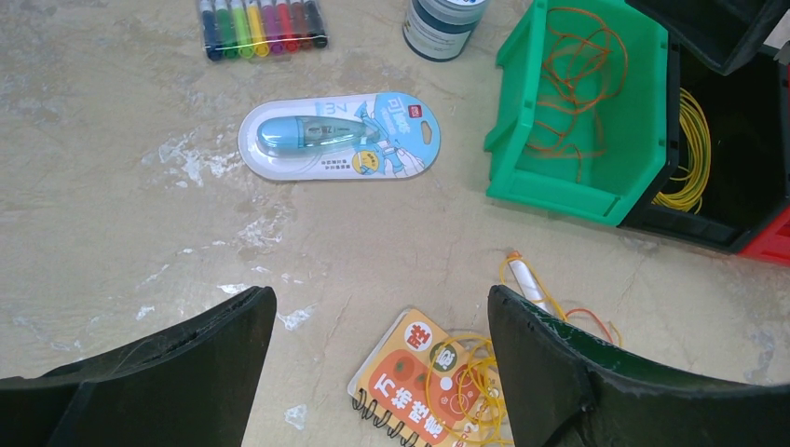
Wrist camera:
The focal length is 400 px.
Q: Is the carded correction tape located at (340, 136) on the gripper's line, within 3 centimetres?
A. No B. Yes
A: A. No
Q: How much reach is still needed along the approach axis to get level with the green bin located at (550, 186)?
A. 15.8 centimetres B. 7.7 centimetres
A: A. 15.8 centimetres
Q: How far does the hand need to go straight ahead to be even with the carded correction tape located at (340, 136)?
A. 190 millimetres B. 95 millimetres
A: A. 190 millimetres
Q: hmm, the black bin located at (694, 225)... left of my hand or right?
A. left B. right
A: B. right
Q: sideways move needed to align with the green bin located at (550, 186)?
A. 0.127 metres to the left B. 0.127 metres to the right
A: B. 0.127 metres to the right
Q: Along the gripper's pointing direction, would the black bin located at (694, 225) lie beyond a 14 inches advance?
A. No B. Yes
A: A. No
